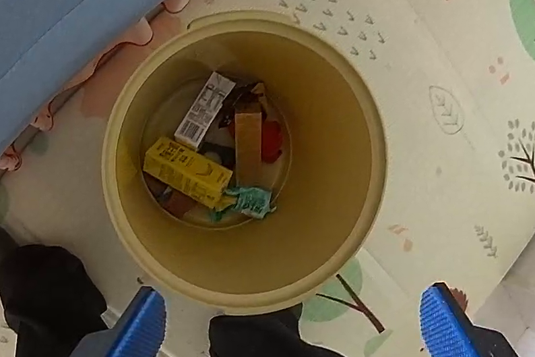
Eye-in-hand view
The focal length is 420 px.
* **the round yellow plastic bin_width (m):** 0.28
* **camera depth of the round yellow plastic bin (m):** 0.49
